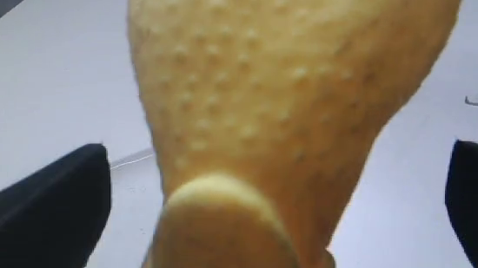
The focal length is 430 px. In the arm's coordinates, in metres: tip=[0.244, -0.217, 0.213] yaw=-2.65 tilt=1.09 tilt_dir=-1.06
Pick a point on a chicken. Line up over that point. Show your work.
Chicken: pixel (284, 34)
Going straight down, the gripper lands at: (282, 189)
Error right in the picture ~ 0.001 m
Error up in the picture ~ 0.003 m
Picture right, in the arm's axes = (cos(yaw), sin(yaw)) = (cos(-2.65), sin(-2.65)) = (-0.882, -0.472)
Picture up, in the arm's axes = (-sin(yaw), cos(yaw)) = (0.472, -0.882)
Move = error right * picture right + error up * picture up = 0.001 * (-0.882, -0.472) + 0.003 * (0.472, -0.882) = (0.001, -0.003) m
Target = tip + move = (0.244, -0.217) + (0.001, -0.003) = (0.245, -0.220) m
Length of the move = sqrt(0.001**2 + (-0.003)**2) = 0.003 m
Lined up already (within 0.02 m)? 0.003 < 0.02, so yes
